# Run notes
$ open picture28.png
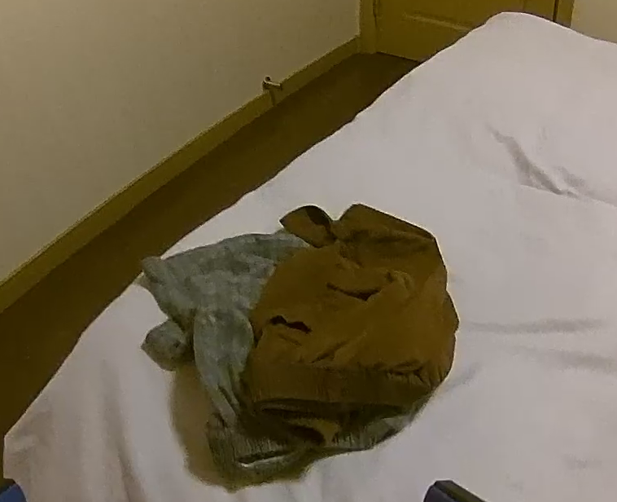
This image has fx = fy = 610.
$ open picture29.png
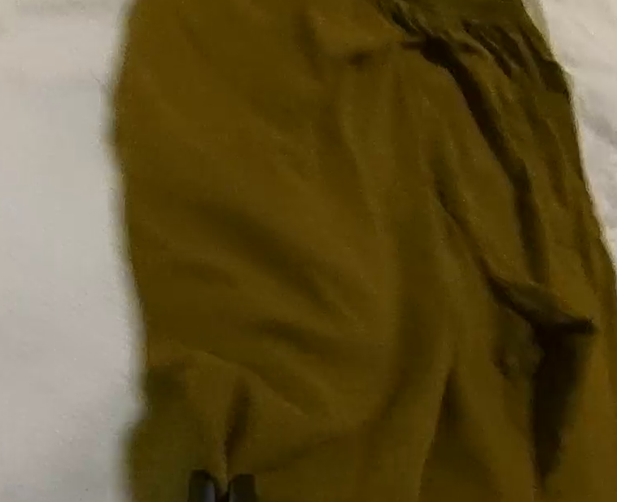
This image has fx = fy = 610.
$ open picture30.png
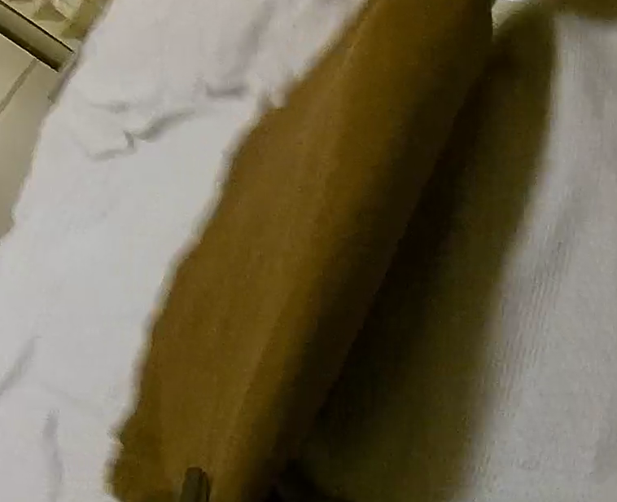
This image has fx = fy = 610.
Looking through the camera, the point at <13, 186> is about 205 cm away.
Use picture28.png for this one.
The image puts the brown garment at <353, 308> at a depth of 54 cm.
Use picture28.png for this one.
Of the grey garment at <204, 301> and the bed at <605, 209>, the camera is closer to the grey garment.
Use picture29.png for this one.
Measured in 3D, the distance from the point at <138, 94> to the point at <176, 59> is 4 cm.
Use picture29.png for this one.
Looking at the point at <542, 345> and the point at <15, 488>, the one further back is the point at <542, 345>.
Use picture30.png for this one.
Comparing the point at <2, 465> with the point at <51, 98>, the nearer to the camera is the point at <2, 465>.
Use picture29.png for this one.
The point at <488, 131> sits 43 cm from the camera.
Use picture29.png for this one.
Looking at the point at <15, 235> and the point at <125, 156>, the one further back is the point at <125, 156>.
